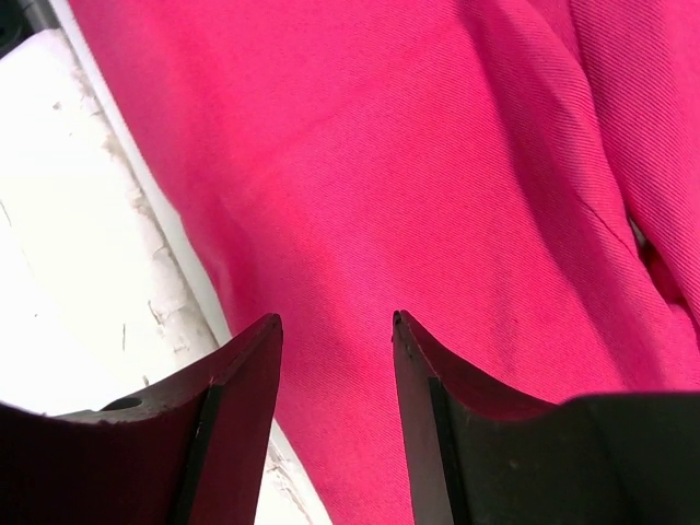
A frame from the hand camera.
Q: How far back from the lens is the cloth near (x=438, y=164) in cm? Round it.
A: ~23 cm
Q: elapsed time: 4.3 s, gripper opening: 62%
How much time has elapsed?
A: The elapsed time is 4.3 s.
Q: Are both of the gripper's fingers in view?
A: Yes, both are
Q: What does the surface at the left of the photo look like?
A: White, worn and scuffed
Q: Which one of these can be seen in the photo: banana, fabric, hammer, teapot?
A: Fabric
